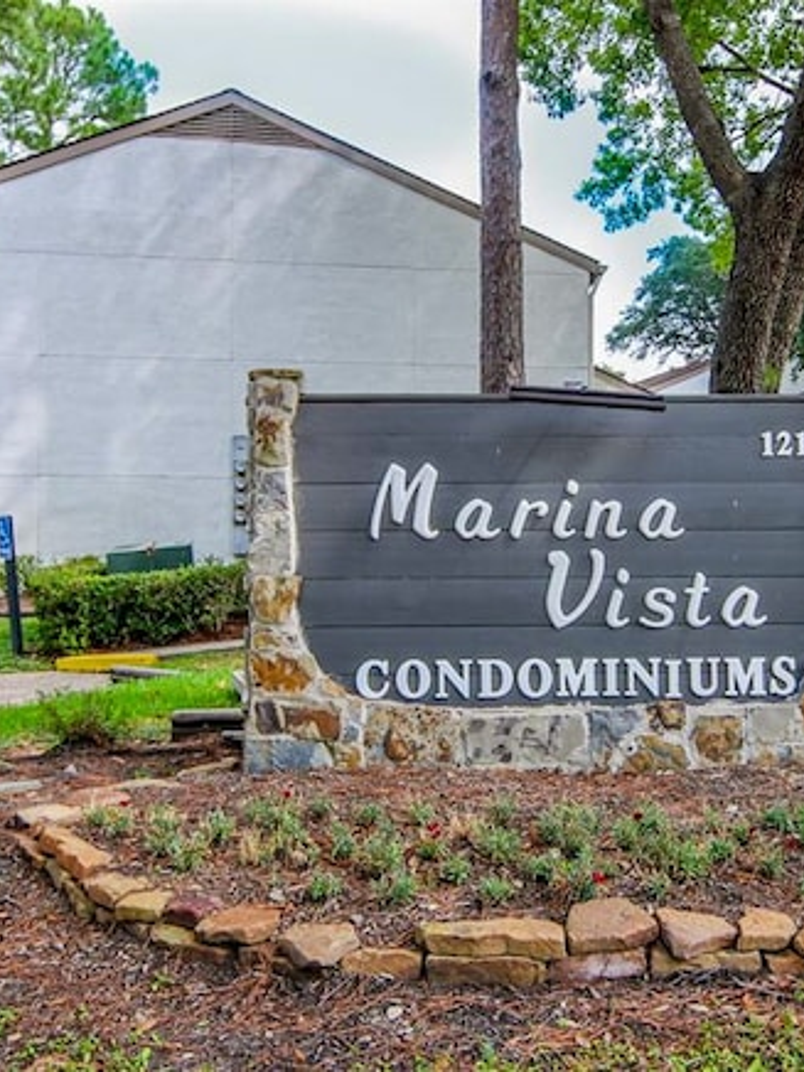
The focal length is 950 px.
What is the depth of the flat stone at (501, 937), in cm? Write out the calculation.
Opposite edges: (418, 934), (565, 941)
Real size ≈ 36.5 cm
Size in pixels = √((565 − 418)² + (941 − 934)²) = 147 px
Distance from the camera = focal length × real size / size in pixels = 950 × 36.5 / 147 = 235.9 cm
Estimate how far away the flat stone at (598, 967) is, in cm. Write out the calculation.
Opposite edges: (549, 973), (647, 962)
Real size ≈ 24.5 cm
Size in pixels = √((647 − 549)² + (973 − 962)²) = 99 px
Distance from the camera = focal length × real size / size in pixels = 950 × 24.5 / 99 = 235.1 cm
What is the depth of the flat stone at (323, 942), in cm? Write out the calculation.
Opposite edges: (277, 945), (360, 943)
Real size ≈ 20.6 cm
Size in pixels = √((360 − 277)² + (945 − 943)²) = 83 px
Distance from the camera = focal length × real size / size in pixels = 950 × 20.6 / 83 = 235.8 cm
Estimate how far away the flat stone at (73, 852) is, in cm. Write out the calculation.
Opposite edges: (39, 829), (106, 870)
Real size ≈ 23.5 cm
Size in pixels = √((106 − 39)² + (870 − 829)²) = 79 px
Distance from the camera = focal length × real size / size in pixels = 950 × 23.5 / 79 = 282.6 cm
